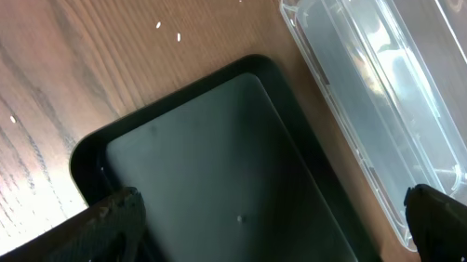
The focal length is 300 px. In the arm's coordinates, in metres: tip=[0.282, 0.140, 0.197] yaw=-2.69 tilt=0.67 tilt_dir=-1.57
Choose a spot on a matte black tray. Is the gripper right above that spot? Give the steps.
Matte black tray: at (216, 150)
Spot straight below the gripper: (200, 157)
Gap right in the image ~ 0.015 m
Gap up in the image ~ 0.006 m
Image right, in the arm's axes = (cos(yaw), sin(yaw)) = (cos(-2.69), sin(-2.69)) = (-0.900, -0.436)
Image up, in the arm's axes = (-sin(yaw), cos(yaw)) = (0.436, -0.900)
Move = gap right * image right + gap up * image up = 0.015 * (-0.900, -0.436) + 0.006 * (0.436, -0.900) = (-0.011, -0.012) m
Goal = tip + move = (0.282, 0.140) + (-0.011, -0.012) = (0.271, 0.128) m
Distance to move = sqrt((-0.011)**2 + (-0.012)**2) = 0.016 m
Lined up (within 0.02 m)? 0.016 < 0.02, so yes
